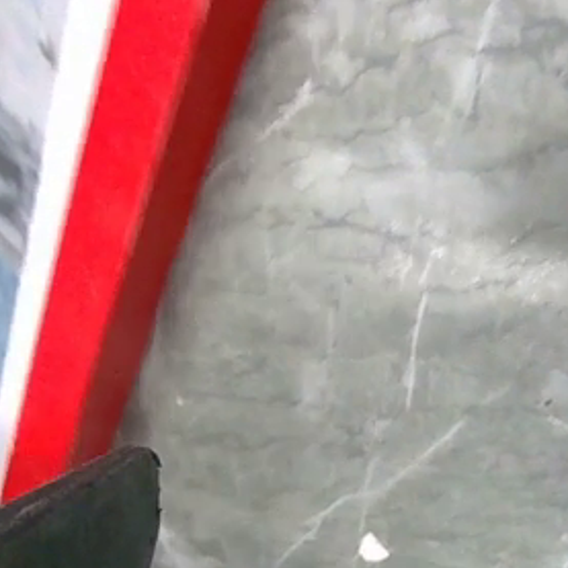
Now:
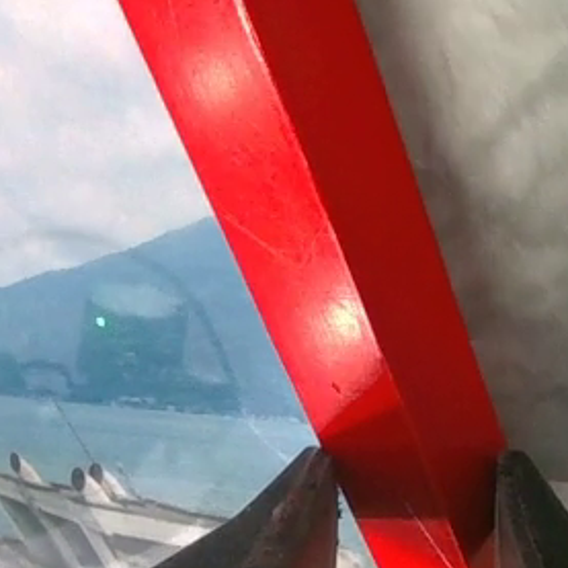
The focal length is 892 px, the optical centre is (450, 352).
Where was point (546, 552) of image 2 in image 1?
on the gripper
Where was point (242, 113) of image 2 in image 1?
out of view
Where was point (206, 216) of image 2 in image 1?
out of view
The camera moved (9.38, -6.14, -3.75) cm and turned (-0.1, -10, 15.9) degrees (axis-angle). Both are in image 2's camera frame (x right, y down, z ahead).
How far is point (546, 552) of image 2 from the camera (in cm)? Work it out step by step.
In image 1: it moves with the camera, so can't triangulate
Estimated depth ≈ 9.7 cm
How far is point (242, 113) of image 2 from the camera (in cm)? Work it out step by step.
In image 1: out of view, so can't triangulate
Estimated depth ≈ 11.4 cm
